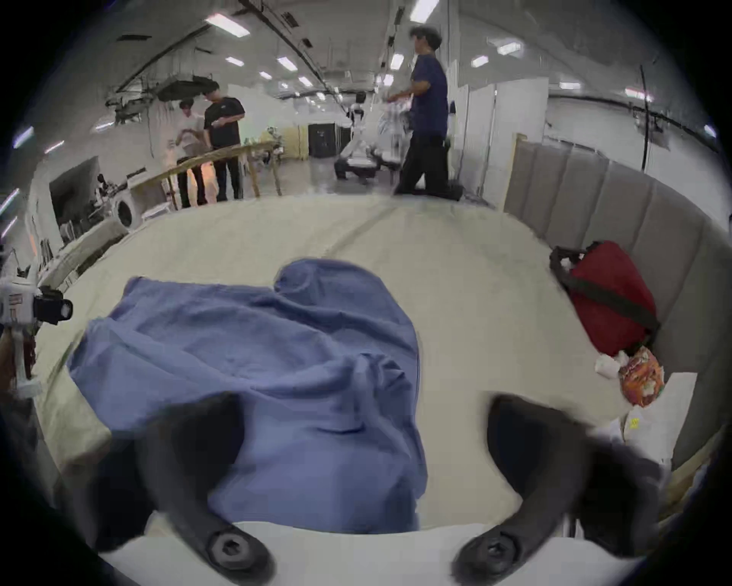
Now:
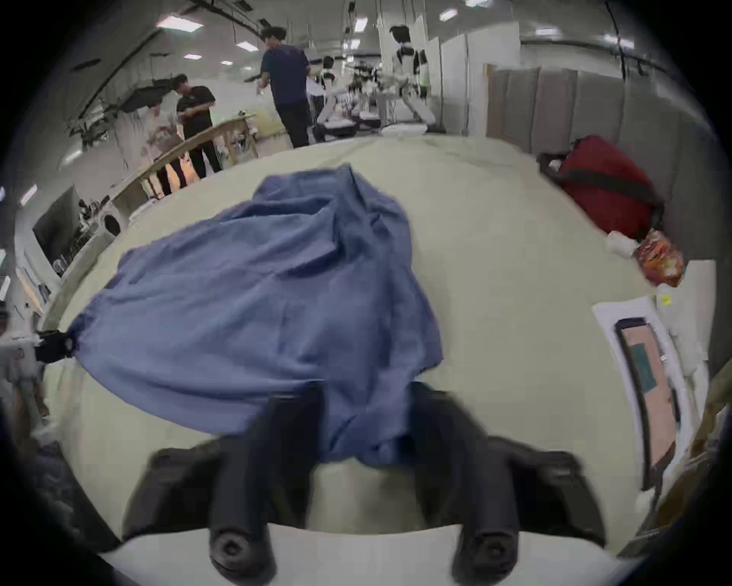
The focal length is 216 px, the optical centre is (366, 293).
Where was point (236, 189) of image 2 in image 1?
[254, 243]
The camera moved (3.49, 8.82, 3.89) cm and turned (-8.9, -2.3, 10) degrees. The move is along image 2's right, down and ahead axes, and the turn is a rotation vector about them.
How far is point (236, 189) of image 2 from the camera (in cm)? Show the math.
Match in image 1: (254, 243)
Lens distortion: too large to triangulate
Depth by eye ≈ 38.0 cm
